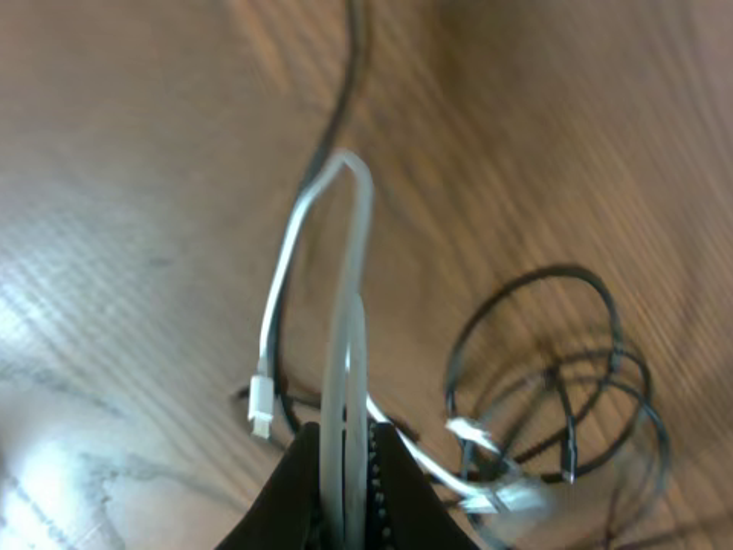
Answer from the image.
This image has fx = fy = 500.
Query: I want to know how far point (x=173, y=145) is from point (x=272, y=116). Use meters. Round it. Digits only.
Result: 0.05
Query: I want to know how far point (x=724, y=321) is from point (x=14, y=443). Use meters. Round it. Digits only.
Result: 0.46
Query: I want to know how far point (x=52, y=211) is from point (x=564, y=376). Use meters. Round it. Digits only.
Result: 0.32
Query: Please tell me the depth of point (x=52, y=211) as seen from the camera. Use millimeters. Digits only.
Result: 236
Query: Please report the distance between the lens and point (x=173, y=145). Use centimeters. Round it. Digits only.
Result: 25
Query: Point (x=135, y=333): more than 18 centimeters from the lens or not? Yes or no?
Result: Yes
